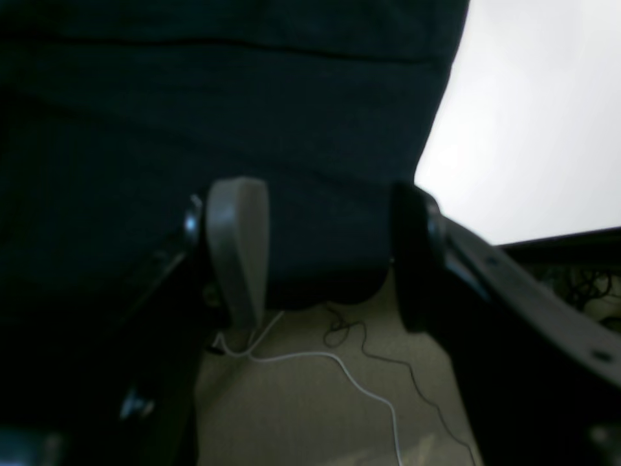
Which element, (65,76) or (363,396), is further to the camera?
(363,396)

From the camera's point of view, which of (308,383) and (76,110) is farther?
(308,383)

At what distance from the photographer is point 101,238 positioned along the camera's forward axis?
0.497ft

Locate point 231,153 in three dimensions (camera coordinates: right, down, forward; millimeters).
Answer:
(-36, -37, 165)

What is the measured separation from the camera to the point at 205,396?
0.829 metres

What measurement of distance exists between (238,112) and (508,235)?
15.1cm

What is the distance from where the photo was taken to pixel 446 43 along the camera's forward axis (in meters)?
0.187

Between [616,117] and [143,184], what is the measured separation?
26.8cm

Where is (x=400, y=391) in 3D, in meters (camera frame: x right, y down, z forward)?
(0.235, 0.415, 0.913)

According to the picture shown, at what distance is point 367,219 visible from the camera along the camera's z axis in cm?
17.2

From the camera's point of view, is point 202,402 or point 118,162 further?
point 202,402

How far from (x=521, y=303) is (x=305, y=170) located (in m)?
0.122

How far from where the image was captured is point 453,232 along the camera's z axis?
0.084 metres

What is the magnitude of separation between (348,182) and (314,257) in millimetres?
40

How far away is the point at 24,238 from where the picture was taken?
146mm

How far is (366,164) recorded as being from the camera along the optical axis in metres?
0.174

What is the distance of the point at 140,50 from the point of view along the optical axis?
0.159m

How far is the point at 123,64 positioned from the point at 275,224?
0.095m

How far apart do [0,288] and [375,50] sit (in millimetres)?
196

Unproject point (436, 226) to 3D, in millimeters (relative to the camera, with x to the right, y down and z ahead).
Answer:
(30, -2, 84)

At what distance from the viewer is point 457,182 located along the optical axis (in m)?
0.182
